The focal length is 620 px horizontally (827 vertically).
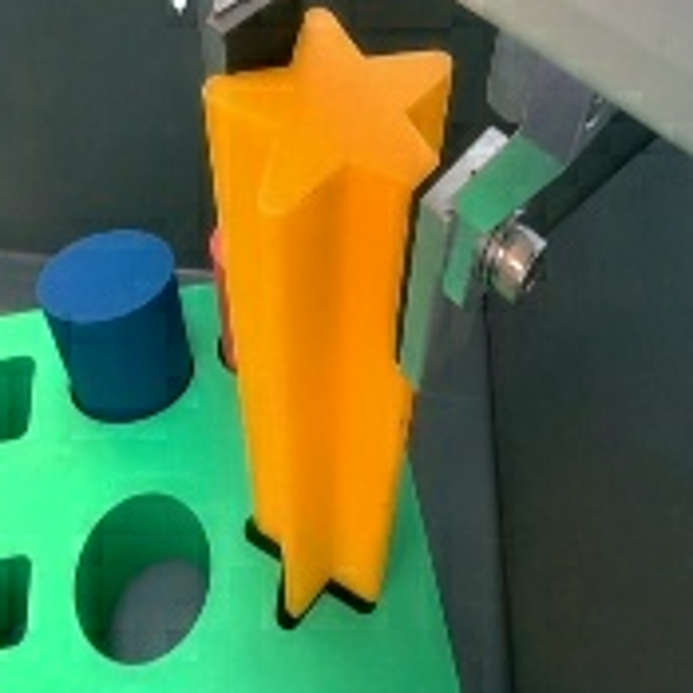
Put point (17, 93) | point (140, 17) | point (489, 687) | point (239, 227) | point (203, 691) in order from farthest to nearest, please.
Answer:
1. point (17, 93)
2. point (140, 17)
3. point (489, 687)
4. point (203, 691)
5. point (239, 227)

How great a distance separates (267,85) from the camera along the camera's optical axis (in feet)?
0.46

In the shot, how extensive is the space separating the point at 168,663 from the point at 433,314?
151 millimetres

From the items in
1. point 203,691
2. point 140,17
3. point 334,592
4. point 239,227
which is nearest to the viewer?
point 239,227

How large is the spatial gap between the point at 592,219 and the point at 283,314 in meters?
0.24

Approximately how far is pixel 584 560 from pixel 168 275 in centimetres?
19.4

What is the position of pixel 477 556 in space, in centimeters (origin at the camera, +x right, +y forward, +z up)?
(6.2, 29.7, -7.6)

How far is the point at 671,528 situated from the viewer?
0.24 m

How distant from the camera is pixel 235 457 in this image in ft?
0.85

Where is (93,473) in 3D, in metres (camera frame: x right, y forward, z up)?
(-0.106, 0.252, -0.040)

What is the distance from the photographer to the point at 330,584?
0.24 metres

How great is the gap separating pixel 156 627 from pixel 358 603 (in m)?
0.10

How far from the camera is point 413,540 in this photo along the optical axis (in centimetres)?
24.7

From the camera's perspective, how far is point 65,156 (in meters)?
0.35

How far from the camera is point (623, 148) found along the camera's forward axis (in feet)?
1.06

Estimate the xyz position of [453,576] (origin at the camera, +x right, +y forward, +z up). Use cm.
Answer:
(5.0, 29.1, -8.1)

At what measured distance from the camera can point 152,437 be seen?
0.26m

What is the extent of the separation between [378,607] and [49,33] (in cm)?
27.0

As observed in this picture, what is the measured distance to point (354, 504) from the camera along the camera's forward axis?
19.6 centimetres

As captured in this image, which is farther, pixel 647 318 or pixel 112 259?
pixel 647 318

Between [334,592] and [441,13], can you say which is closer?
[334,592]

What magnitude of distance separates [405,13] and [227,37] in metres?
0.18

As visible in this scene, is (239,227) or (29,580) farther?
(29,580)
